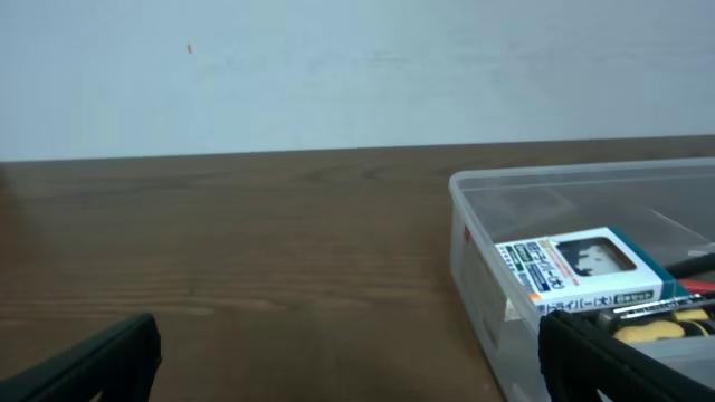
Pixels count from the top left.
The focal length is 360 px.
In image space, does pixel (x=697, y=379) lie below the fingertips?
Yes.

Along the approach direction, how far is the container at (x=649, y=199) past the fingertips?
About 250 mm.

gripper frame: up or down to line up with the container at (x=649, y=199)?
Down.

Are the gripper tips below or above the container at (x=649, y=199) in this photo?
Below.

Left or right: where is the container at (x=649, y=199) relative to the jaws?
Right.

